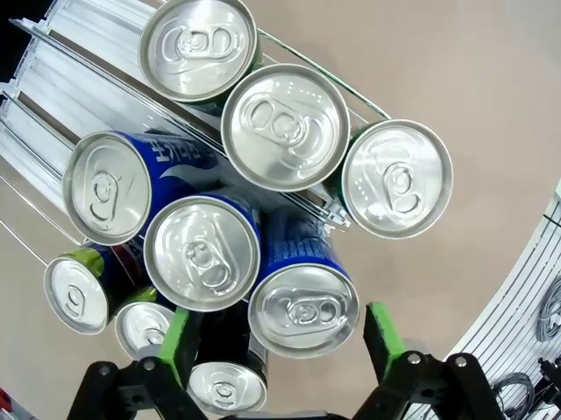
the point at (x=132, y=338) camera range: 164 mm
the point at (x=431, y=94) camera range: 255 mm
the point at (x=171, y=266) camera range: 135 mm
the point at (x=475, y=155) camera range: 268 mm
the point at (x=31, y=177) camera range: 258 mm
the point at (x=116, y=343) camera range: 307 mm
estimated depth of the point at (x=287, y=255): 147 mm
